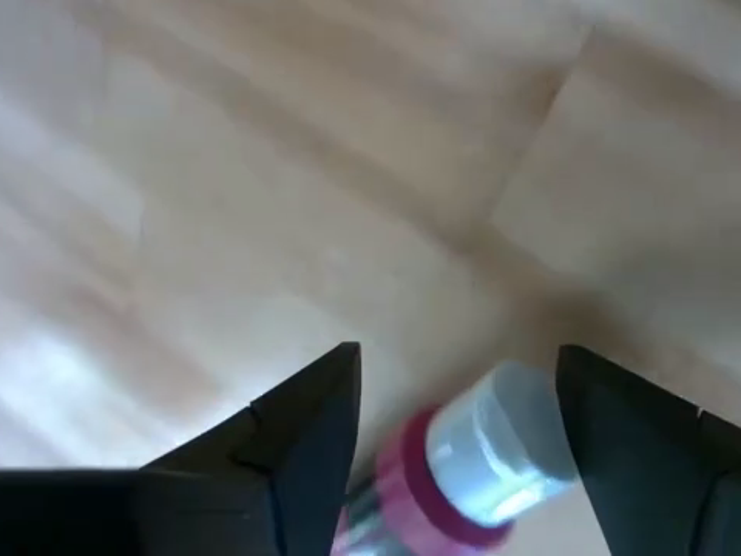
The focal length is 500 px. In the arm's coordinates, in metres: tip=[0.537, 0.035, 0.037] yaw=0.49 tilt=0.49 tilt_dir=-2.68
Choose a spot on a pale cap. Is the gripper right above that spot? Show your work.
Pale cap: pixel (468, 462)
Spot straight below the gripper: (486, 354)
Gap right in the picture ~ 0.005 m (measured parallel to the ground, though from here the point appears left of the landing spot)
Gap up in the picture ~ -0.013 m
Picture right, in the arm's axes = (cos(yaw), sin(yaw)) = (cos(0.49), sin(0.49)) = (0.882, 0.471)
Picture up, in the arm's axes = (-sin(yaw), cos(yaw)) = (-0.471, 0.882)
Move = gap right * picture right + gap up * picture up = 0.005 * (0.882, 0.471) + (-0.013) * (-0.471, 0.882) = (0.011, -0.009) m
New position = tip + move = (0.537, 0.035) + (0.011, -0.009) = (0.548, 0.026) m
Distance to move = sqrt(0.011**2 + (-0.009)**2) = 0.014 m
Lined up (within 0.02 m)? 0.014 < 0.02, so yes
